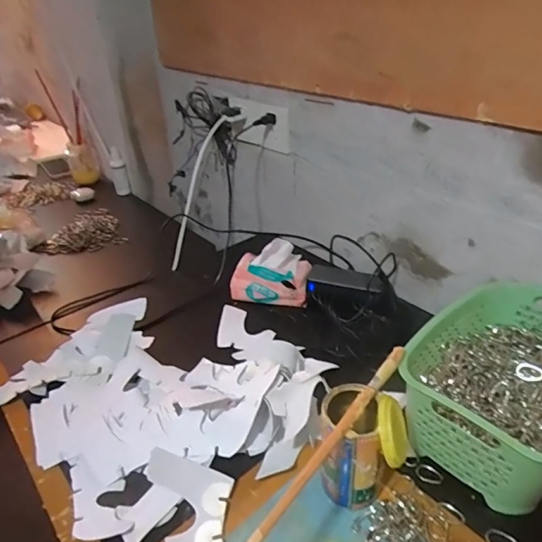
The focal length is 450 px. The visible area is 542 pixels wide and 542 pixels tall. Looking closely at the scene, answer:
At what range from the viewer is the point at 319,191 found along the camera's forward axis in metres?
0.886

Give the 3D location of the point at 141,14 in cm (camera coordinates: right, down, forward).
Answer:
(-31.5, -62.1, 109.8)

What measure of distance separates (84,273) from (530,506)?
85.6 cm

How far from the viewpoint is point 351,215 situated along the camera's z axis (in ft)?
2.754

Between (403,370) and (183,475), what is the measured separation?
27.2cm

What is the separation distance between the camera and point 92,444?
1.801 ft

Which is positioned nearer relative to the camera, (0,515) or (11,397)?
(11,397)

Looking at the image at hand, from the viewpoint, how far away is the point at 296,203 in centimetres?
94.5

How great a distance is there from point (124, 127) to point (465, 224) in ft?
2.986

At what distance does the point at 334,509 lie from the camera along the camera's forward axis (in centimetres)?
47.3

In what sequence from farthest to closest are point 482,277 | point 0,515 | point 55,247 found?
point 0,515
point 55,247
point 482,277

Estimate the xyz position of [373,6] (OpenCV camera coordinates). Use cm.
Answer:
(14.5, -37.5, 64.1)

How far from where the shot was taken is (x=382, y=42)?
2.151 feet

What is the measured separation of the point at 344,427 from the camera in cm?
41.0

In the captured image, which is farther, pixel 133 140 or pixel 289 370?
pixel 133 140

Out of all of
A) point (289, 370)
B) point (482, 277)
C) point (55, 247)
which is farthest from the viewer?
point (55, 247)

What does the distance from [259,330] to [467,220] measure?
0.356 meters

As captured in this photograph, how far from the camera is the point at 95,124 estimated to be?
1281 mm

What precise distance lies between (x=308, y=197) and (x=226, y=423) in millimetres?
514

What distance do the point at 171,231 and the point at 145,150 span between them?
460 mm

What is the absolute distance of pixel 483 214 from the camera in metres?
0.627

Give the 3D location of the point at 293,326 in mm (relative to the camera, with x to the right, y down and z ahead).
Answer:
(36, 90, 731)

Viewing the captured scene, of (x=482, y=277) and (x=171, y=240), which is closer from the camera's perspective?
(x=482, y=277)
